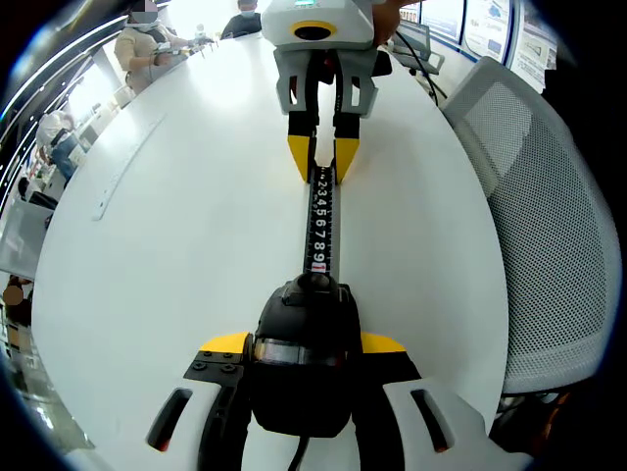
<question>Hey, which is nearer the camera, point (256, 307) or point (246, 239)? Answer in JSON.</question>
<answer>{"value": "point (256, 307)"}</answer>
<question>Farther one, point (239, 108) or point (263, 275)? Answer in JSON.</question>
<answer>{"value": "point (239, 108)"}</answer>
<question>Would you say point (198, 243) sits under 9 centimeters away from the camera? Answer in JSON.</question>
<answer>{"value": false}</answer>
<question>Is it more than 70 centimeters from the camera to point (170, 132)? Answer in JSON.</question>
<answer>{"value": false}</answer>
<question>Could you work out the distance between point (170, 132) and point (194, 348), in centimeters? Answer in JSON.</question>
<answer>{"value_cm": 37.7}</answer>
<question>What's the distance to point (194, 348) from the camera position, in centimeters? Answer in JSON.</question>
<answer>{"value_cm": 14.7}</answer>
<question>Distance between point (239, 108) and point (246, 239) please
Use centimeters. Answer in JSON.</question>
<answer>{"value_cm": 26.1}</answer>
